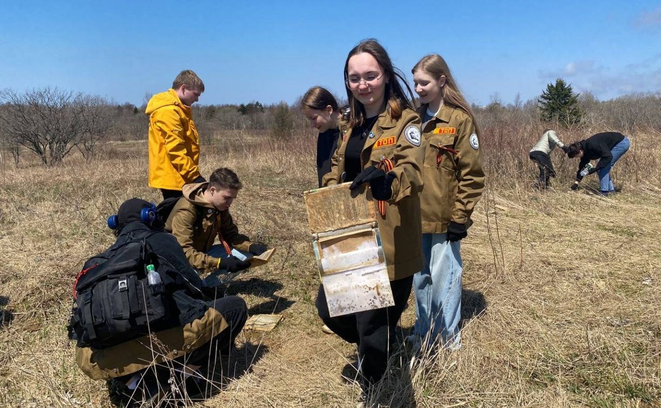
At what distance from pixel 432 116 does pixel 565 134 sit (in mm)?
8190

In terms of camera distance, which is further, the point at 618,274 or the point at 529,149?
the point at 529,149

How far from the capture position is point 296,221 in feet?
19.5

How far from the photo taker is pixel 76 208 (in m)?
5.81

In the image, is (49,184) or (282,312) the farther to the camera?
(49,184)

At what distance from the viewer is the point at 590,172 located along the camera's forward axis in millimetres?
7383

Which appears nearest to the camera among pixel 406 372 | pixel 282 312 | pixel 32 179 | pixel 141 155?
pixel 406 372

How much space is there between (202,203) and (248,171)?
6.32 meters

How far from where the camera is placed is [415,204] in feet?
6.18

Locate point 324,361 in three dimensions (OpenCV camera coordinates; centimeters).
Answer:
(-4, 101, 275)

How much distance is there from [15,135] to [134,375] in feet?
52.7

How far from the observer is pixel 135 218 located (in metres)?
2.42

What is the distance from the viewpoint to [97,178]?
8.20m

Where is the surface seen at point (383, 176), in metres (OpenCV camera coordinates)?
(0.19, -0.10, 1.56)

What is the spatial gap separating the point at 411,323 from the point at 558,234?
9.93ft

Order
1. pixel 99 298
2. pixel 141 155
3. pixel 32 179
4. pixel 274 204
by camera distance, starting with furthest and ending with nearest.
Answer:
pixel 141 155 → pixel 32 179 → pixel 274 204 → pixel 99 298

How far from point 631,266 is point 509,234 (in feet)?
4.76

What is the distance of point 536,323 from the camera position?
9.81ft

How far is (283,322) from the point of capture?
131 inches

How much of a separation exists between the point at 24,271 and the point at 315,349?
9.38ft

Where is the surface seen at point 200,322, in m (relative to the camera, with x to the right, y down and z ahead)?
(-0.67, 0.61, 2.18)

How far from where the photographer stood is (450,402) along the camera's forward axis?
2211 millimetres
